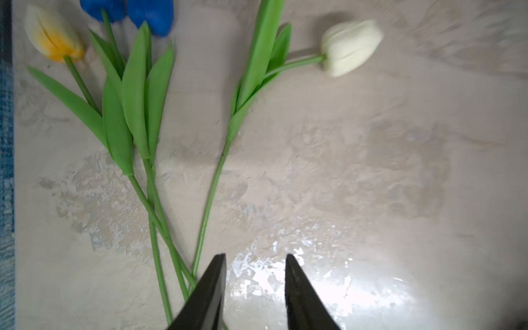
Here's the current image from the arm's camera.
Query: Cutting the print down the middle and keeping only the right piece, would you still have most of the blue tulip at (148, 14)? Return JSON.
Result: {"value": "no"}
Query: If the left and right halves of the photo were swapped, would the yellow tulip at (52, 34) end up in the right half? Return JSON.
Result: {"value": "yes"}
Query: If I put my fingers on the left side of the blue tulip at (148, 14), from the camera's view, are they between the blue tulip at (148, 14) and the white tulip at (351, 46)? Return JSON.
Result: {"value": "no"}
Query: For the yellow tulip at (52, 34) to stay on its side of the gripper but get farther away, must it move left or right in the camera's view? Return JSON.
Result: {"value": "left"}
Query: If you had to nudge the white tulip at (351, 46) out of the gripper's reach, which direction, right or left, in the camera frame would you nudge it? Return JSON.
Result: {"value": "right"}
